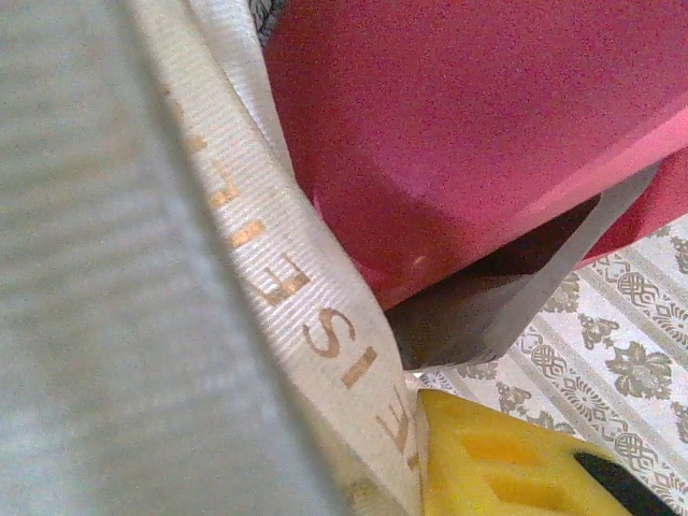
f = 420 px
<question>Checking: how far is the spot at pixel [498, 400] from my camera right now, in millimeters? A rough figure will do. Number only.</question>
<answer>573</answer>
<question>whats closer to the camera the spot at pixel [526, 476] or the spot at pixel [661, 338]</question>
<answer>spot at pixel [526, 476]</answer>
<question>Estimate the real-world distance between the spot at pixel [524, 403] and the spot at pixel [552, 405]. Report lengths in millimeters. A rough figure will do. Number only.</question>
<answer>34</answer>
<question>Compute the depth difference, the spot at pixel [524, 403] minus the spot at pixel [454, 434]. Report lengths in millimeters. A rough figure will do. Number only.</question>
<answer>487</answer>
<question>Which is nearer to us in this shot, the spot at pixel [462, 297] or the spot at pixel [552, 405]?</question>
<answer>spot at pixel [462, 297]</answer>
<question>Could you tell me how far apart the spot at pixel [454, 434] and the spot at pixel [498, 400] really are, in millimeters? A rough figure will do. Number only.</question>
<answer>563</answer>
